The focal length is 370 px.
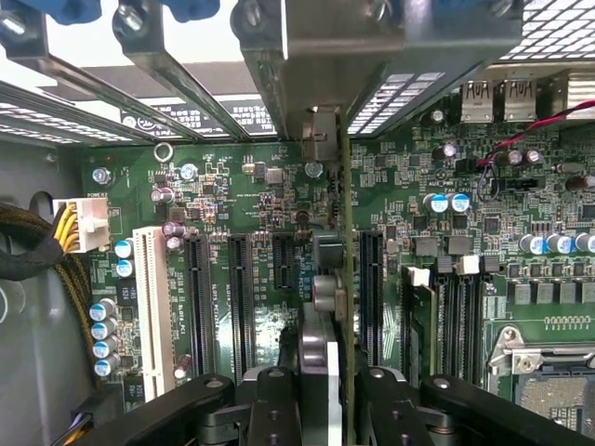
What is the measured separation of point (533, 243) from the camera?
0.163m

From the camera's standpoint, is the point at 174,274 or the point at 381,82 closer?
the point at 381,82

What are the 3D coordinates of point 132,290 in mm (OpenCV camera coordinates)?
(-78, 30, 172)

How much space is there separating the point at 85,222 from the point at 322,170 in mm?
105

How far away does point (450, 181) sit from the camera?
16.9 cm

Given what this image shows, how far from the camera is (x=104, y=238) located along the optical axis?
0.556 ft

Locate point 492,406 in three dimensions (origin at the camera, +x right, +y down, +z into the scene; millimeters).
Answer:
(48, 44, 88)

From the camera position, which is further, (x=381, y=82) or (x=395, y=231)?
(x=395, y=231)

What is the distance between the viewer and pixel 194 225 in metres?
0.173

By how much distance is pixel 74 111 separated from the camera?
0.104 metres

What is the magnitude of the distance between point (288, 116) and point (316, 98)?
2.4 cm

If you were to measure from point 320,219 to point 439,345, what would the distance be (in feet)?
0.275

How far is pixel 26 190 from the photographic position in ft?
0.484

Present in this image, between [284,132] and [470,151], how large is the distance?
0.287 ft

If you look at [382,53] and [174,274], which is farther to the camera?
[174,274]

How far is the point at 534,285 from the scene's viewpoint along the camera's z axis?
0.554 feet

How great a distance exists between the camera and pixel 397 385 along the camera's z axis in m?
0.099

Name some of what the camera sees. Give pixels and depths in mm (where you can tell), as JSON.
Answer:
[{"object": "gpu", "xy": [327, 278]}, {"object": "motherboard", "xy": [278, 204], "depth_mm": 172}]
